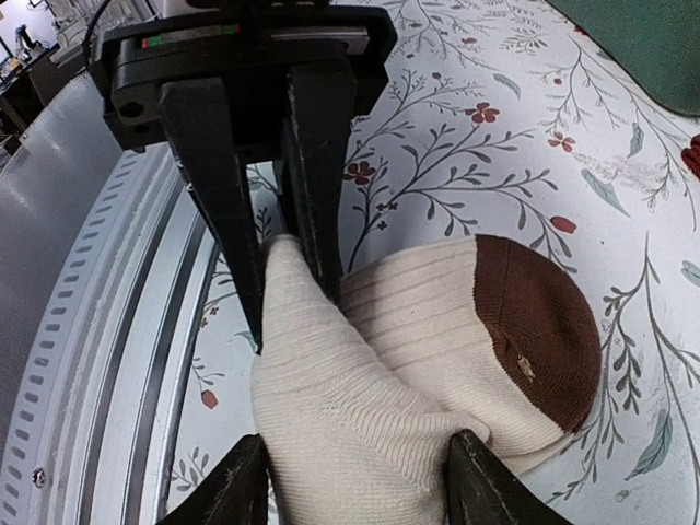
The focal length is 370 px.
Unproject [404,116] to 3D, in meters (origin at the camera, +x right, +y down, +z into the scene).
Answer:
(0.029, -0.080, 0.195)

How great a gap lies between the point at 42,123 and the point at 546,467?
749mm

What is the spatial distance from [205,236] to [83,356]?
0.091 meters

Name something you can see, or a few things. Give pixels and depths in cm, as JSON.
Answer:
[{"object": "cream sock", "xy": [361, 404], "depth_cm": 8.5}]

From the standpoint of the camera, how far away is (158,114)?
90 mm

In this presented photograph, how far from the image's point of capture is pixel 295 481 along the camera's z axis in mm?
79

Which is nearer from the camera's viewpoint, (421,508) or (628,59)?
(421,508)

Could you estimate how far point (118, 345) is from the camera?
0.500 ft

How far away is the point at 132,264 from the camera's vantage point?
18.0 cm

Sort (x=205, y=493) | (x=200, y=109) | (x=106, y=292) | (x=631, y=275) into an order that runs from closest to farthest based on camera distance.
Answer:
(x=205, y=493), (x=200, y=109), (x=631, y=275), (x=106, y=292)

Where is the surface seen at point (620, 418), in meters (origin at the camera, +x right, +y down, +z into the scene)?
(0.086, 0.051, 0.091)

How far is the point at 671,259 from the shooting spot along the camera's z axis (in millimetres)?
114

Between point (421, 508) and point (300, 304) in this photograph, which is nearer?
point (421, 508)

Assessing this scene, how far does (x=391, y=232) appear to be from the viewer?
0.153 meters

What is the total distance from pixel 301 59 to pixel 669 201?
0.548 ft

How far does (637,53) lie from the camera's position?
0.526 ft

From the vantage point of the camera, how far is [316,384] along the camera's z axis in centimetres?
8.8

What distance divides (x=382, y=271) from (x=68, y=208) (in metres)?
0.266
